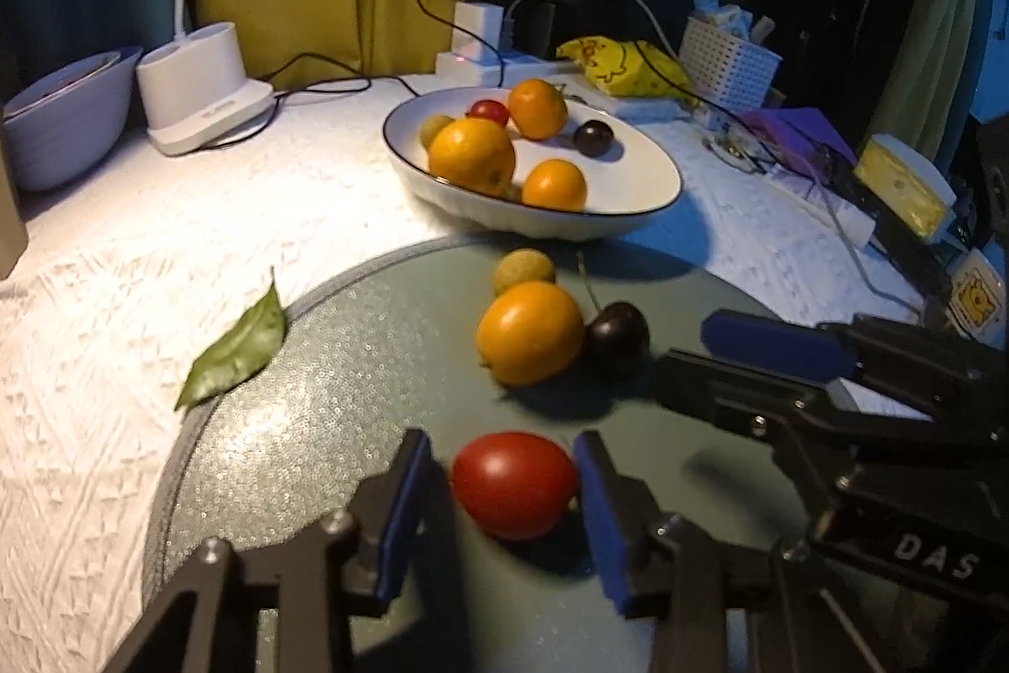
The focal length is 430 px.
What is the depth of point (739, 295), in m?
0.210
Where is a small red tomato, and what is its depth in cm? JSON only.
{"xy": [515, 482], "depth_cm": 10.1}
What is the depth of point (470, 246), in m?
0.197
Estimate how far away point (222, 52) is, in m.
0.229
